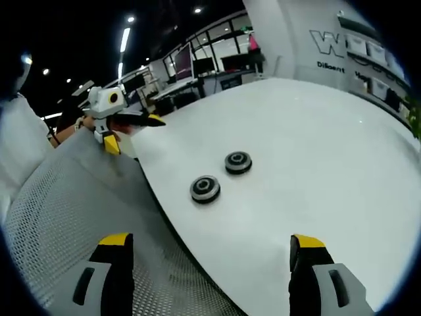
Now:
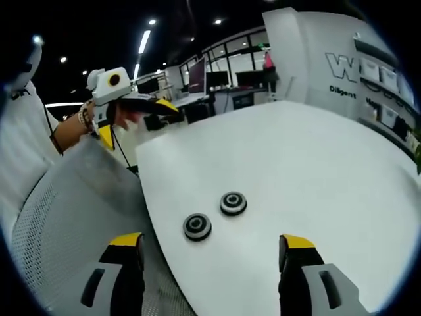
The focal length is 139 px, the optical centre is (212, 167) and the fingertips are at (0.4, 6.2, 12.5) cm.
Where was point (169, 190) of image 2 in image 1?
[170, 164]
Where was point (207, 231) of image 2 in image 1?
[215, 192]
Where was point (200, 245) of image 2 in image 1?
[209, 208]
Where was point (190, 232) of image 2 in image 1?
[198, 194]
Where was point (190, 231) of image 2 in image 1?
[198, 193]
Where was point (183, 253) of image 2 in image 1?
[192, 219]
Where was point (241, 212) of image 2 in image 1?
[247, 170]
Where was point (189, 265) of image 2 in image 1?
[201, 231]
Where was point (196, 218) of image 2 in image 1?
[203, 180]
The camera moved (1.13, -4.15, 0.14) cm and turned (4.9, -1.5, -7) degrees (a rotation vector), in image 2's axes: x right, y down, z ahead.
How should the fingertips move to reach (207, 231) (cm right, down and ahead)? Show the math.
In image 1: (215, 192)
Lens distortion: too large to triangulate
Depth ~ 18.0 cm
Right of the camera ~ -0.7 cm
Down from the camera ~ 8.9 cm
From the fingertips = (right, down, depth) - fingertips = (-0.7, 8.9, 18.0) - (0.4, 6.2, 12.5) = (-1.1, 2.7, 5.5) cm
Between the fingers? no
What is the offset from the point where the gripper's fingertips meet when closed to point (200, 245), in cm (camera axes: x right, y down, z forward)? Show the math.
In image 1: (209, 208)
Lens distortion: too large to triangulate
Depth ~ 17.7 cm
Right of the camera ~ -1.7 cm
Down from the camera ~ 11.2 cm
From the fingertips = (right, down, depth) - fingertips = (-1.7, 11.2, 17.7) - (0.4, 6.2, 12.5) = (-2.1, 5.0, 5.2) cm
Between the fingers? no
